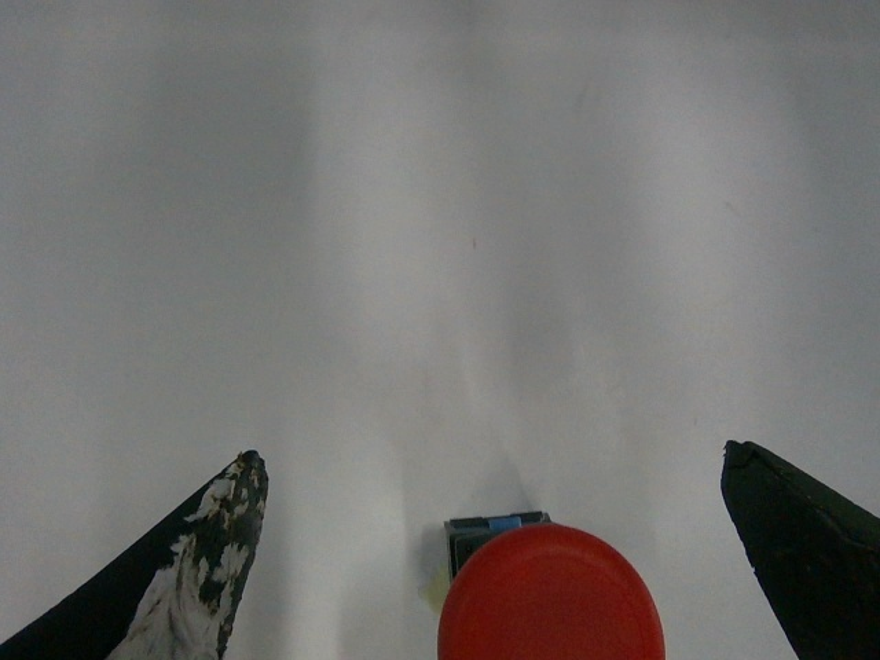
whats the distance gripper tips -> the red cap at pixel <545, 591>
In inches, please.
0.9 in
